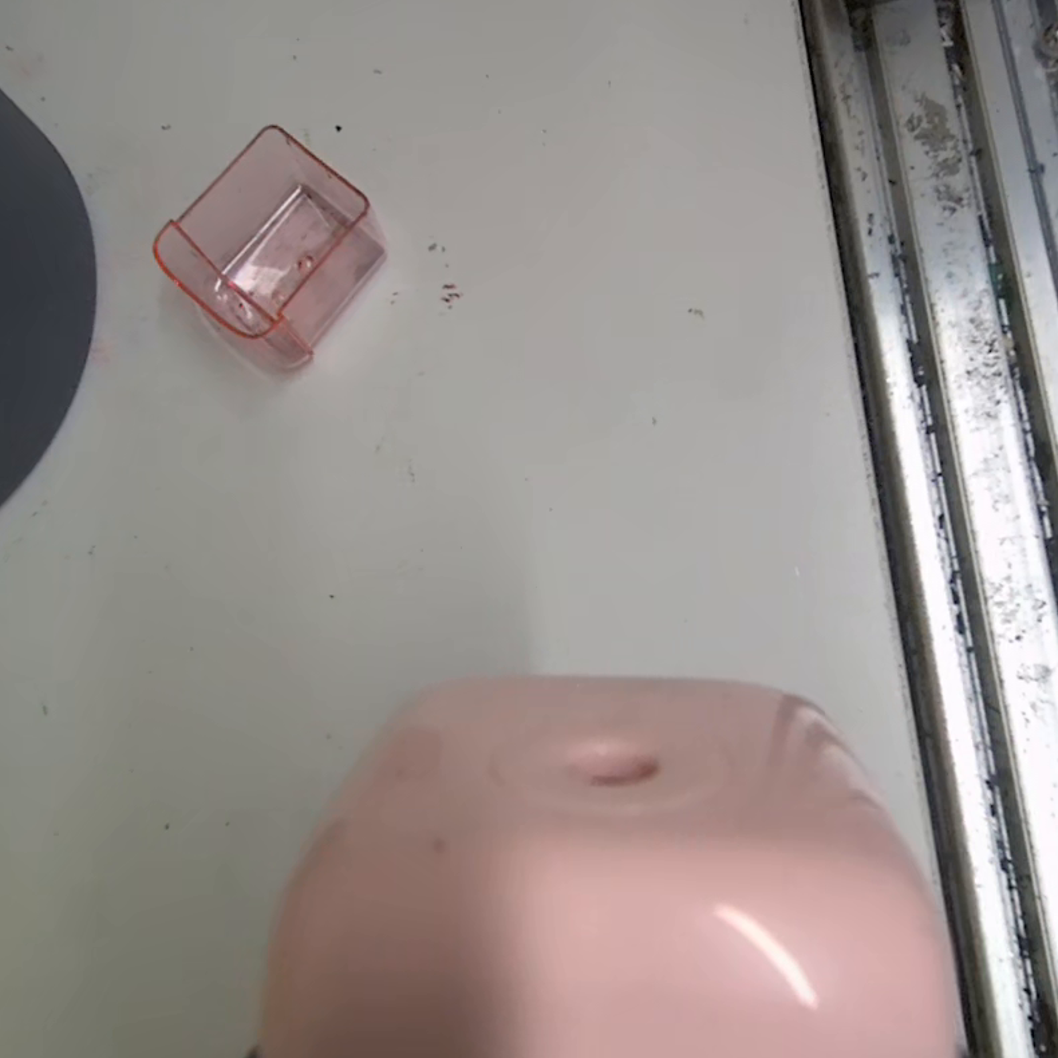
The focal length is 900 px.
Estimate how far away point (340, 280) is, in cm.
32.1
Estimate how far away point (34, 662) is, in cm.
31.3
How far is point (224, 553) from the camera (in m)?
0.31
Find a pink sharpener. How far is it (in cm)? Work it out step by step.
Position in the image: (607, 1019)
Edges: (263, 1011), (956, 1011)
Span in the image = 956 - 263 = 693 px
Actual span ≈ 5.1 cm
Depth = focal length * actual span / span in the image = 900 * 5.1 / 693 = 6.6 cm
